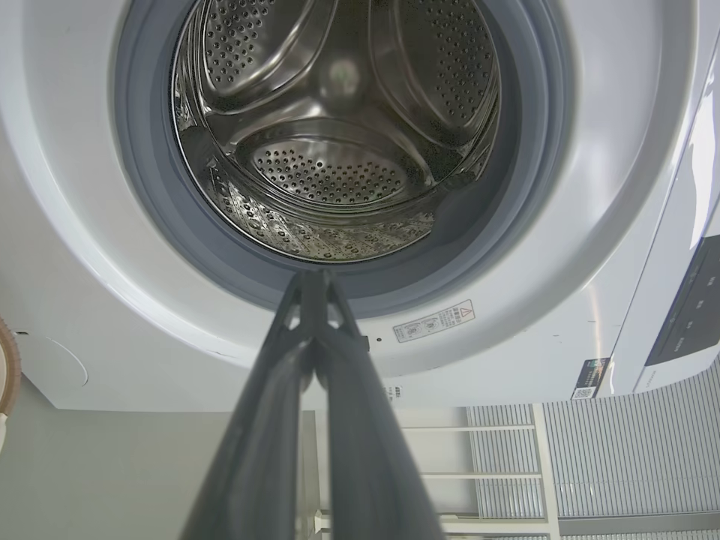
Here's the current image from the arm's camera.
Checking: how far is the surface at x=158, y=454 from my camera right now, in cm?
74.4 centimeters
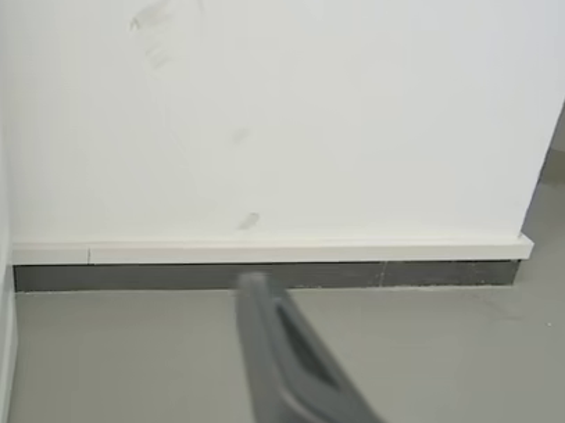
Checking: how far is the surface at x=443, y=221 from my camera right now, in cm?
99.9 centimeters
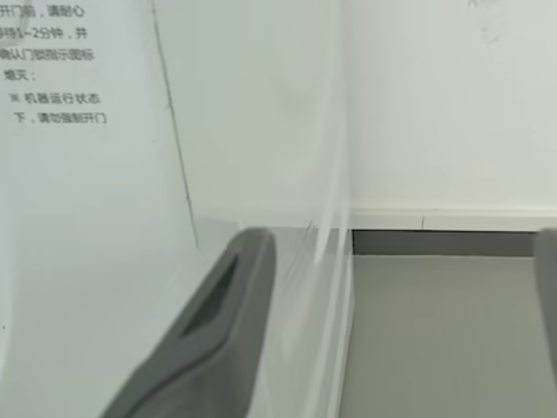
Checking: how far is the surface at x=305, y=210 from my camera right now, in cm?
48.1 centimeters
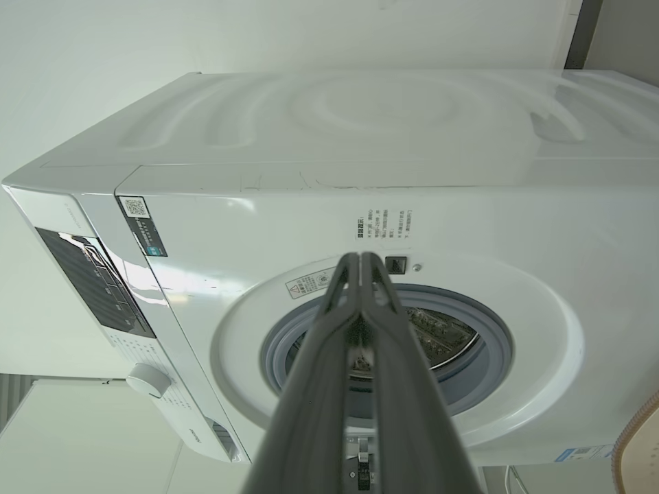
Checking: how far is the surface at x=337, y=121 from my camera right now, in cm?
42.6 centimeters
